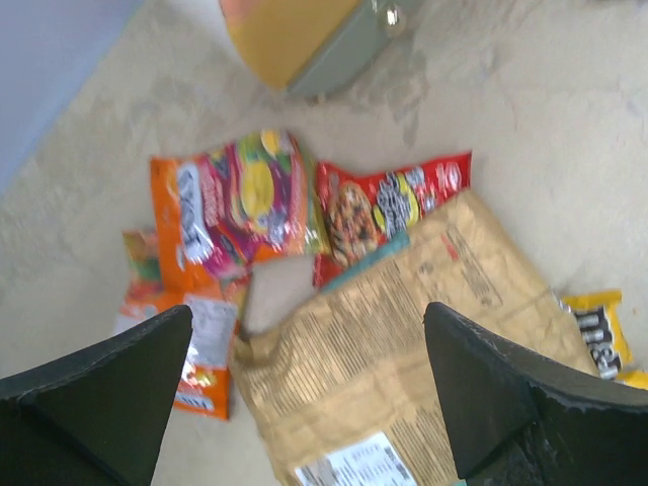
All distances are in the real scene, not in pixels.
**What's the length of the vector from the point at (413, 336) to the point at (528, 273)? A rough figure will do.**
4 in

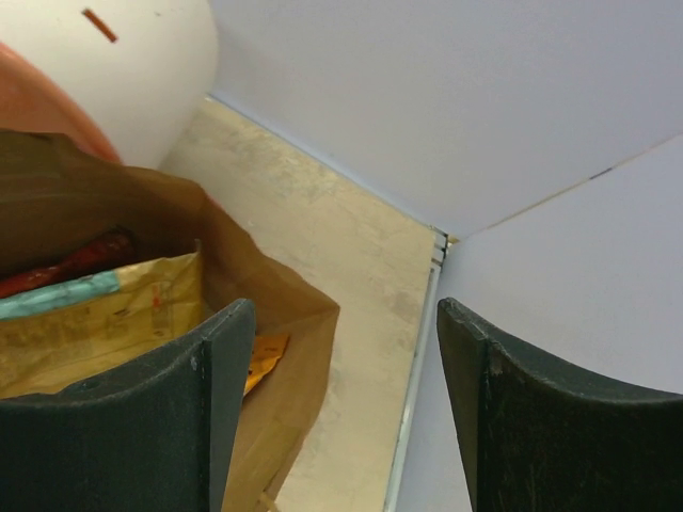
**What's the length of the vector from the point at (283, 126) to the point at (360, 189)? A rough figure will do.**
6 in

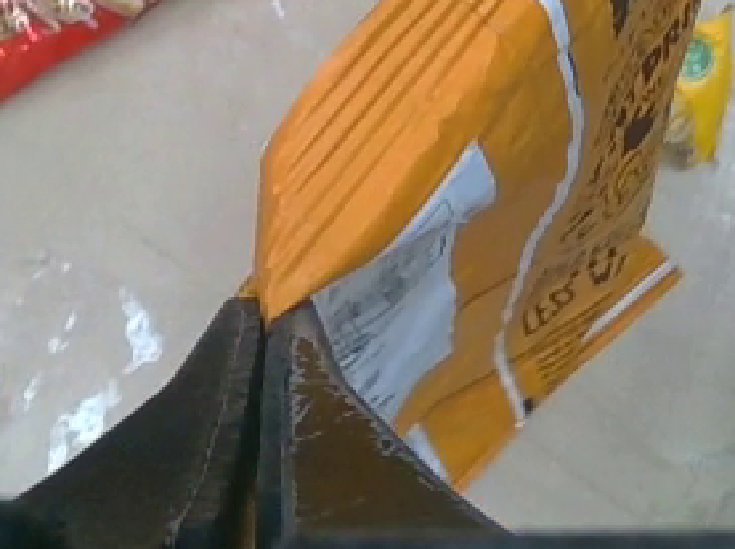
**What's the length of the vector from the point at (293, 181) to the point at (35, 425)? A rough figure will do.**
11 in

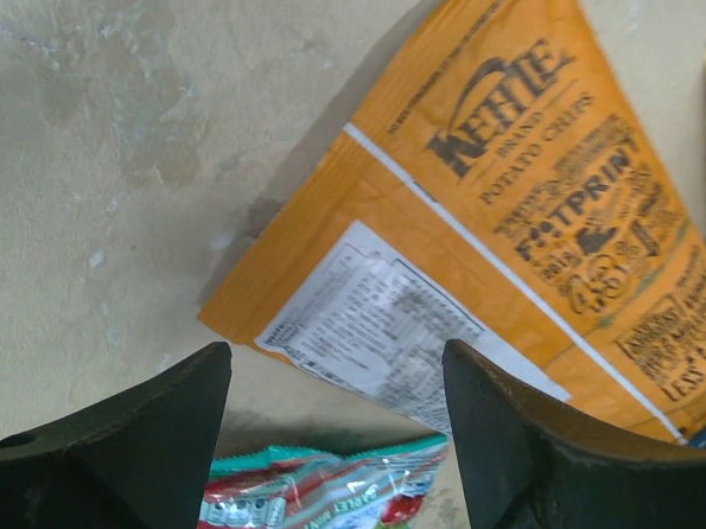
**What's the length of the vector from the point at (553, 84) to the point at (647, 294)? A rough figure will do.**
4 in

